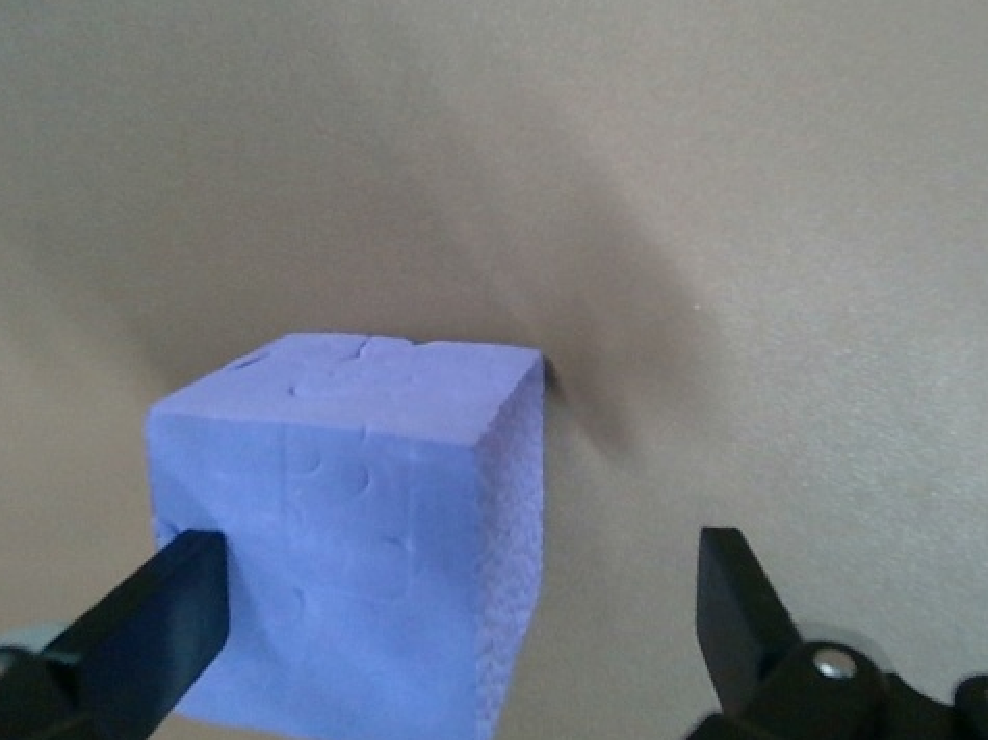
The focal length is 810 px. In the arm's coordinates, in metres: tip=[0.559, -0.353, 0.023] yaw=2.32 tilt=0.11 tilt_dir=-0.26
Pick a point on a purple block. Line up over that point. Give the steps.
Purple block: at (352, 545)
Where the gripper would land: (463, 567)
Gap right in the image ≈ -0.015 m
Gap up in the image ≈ 0.018 m
Image right, in the arm's axes = (cos(yaw), sin(yaw)) = (cos(2.32), sin(2.32)) = (-0.681, 0.732)
Image up, in the arm's axes = (-sin(yaw), cos(yaw)) = (-0.732, -0.681)
Move = gap right × image right + gap up × image up = -0.015 × (-0.681, 0.732) + 0.018 × (-0.732, -0.681) = (-0.003, -0.023) m
Goal = tip + move = (0.559, -0.353) + (-0.003, -0.023) = (0.556, -0.376) m
Distance to move = √((-0.003)² + (-0.023)²) = 0.023 m
Lined up already (within 0.02 m)? 0.023 ≥ 0.02, so no
